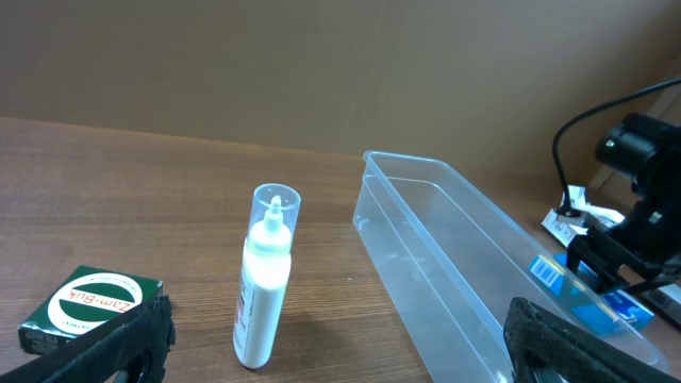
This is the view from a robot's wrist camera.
- Cutting the print down the middle and keeping only the right piece, would you still have most of the green box located at (98, 293)?
- No.
- If a printed copy of the photo were rotated by 180 degrees twice, where would the green box located at (98, 293) be, left or right?
- Left.
